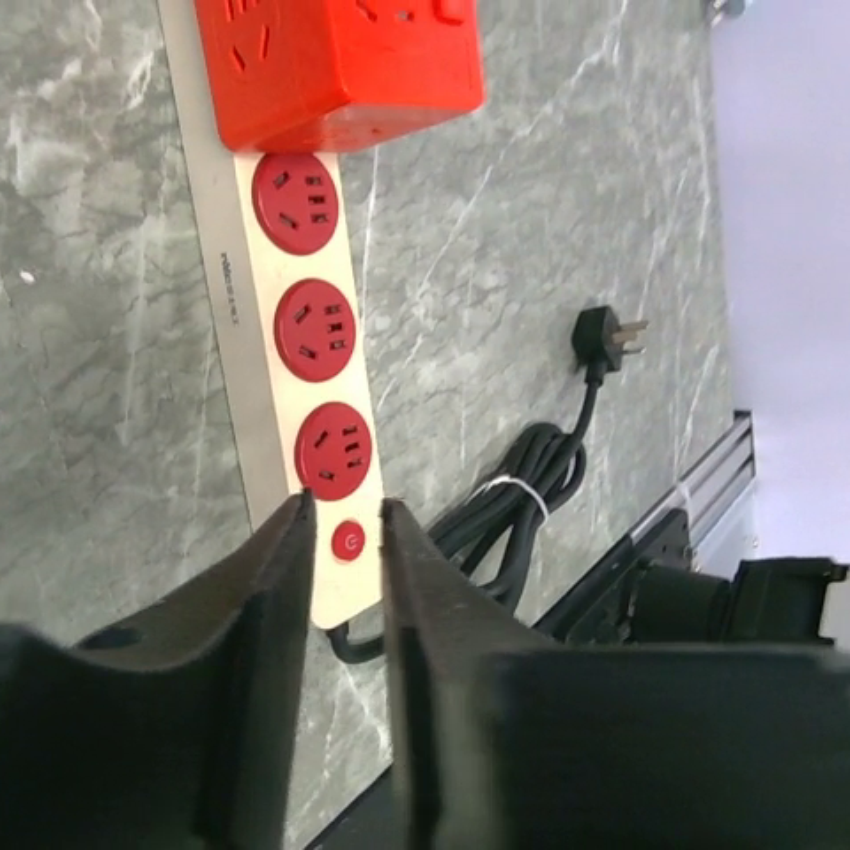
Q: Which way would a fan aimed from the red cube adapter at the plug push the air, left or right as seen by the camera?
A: right
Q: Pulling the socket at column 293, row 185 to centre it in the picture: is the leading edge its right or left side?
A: right
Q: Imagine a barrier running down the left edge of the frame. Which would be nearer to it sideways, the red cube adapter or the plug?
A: the red cube adapter
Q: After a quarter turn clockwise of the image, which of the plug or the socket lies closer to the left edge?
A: the plug
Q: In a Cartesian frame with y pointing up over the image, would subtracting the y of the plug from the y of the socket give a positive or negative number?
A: positive
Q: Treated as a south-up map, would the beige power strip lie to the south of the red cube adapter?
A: no
